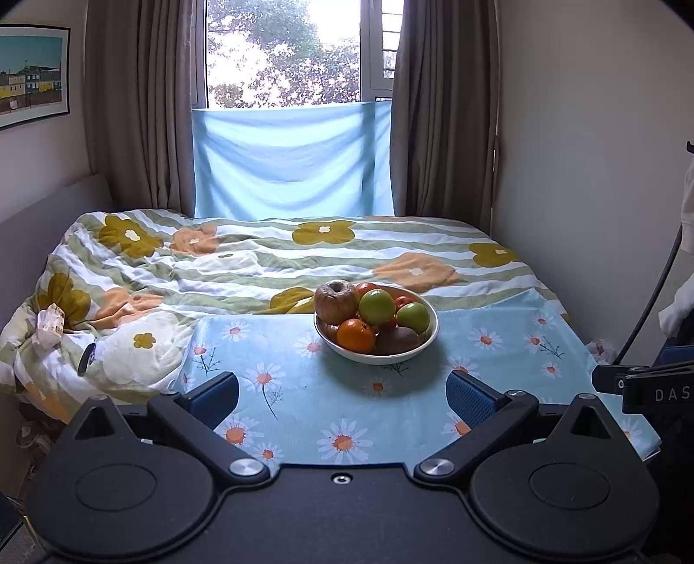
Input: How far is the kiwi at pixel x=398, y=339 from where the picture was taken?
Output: 0.460 metres.
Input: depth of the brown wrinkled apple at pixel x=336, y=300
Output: 0.474 metres.
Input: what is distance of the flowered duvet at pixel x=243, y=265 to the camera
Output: 1.134 metres.
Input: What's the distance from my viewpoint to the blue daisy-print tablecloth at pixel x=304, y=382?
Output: 0.441 metres.
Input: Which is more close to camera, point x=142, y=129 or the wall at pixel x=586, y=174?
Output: The wall at pixel x=586, y=174.
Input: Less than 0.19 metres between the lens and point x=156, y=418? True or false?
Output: True.
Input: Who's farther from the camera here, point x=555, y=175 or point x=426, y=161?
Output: Point x=426, y=161.
